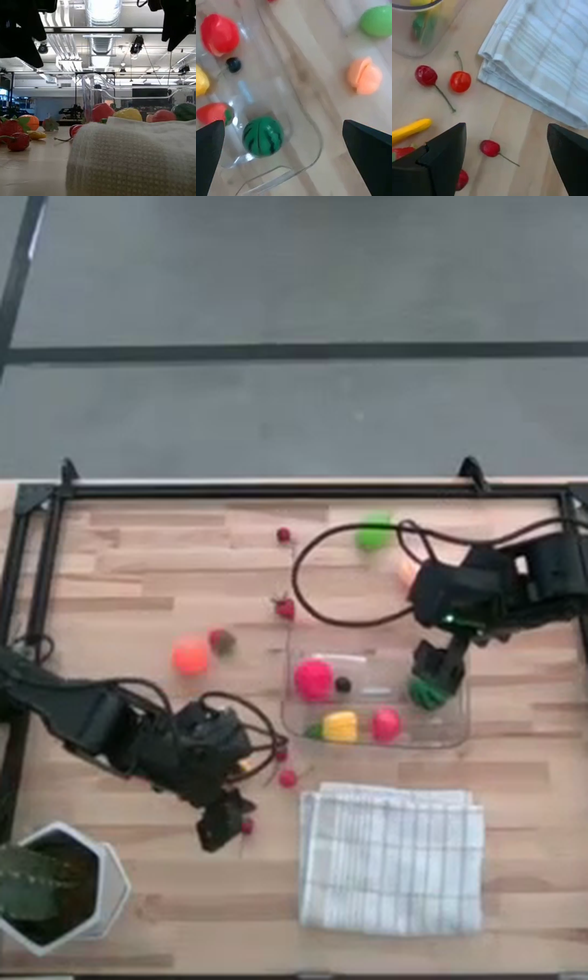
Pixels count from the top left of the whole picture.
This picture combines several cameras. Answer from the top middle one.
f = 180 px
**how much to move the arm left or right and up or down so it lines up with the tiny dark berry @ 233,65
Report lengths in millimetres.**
Left: 72 millimetres, up: 4 millimetres

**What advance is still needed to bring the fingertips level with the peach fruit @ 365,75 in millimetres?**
About 181 millimetres

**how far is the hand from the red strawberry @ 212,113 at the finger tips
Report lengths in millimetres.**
About 180 millimetres

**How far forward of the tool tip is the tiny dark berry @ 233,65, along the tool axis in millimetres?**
About 189 millimetres

